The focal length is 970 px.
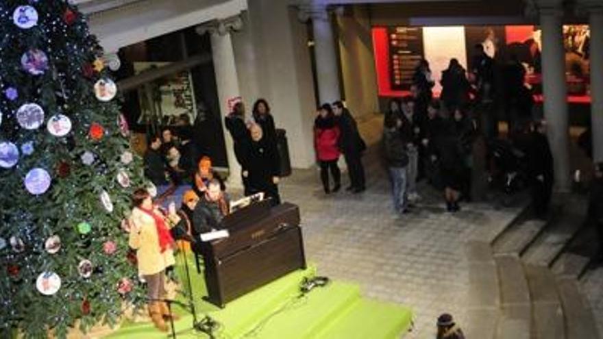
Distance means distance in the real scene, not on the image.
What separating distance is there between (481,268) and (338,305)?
9.05ft

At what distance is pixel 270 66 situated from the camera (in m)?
18.3

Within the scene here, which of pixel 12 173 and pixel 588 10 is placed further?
pixel 588 10

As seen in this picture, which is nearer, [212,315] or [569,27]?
[212,315]

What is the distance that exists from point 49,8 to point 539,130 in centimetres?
801

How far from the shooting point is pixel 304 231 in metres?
15.4

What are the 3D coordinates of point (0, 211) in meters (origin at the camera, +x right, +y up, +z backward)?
(-3.03, -0.42, -9.75)

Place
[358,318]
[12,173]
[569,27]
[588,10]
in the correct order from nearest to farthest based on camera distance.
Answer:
[12,173] → [358,318] → [588,10] → [569,27]

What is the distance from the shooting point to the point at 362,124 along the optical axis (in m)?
21.2

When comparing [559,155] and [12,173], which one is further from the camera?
[559,155]

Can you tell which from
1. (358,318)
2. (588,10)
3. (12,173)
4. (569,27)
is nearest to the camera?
(12,173)

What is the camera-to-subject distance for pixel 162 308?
1087cm

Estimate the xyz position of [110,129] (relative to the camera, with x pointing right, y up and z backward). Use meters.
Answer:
(-2.01, 0.43, -10.23)

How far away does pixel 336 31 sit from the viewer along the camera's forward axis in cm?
2047

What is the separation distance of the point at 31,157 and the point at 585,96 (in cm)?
1217

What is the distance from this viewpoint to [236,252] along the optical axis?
36.3 feet

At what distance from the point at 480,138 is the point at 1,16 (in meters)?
8.25

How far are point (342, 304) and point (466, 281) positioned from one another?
224 centimetres

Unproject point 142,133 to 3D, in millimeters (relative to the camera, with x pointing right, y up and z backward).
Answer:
(-2971, 664, -18094)

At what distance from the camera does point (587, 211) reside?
14.4 m

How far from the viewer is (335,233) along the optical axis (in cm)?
1517

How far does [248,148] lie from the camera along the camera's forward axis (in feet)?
46.8

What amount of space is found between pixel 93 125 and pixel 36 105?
67 cm
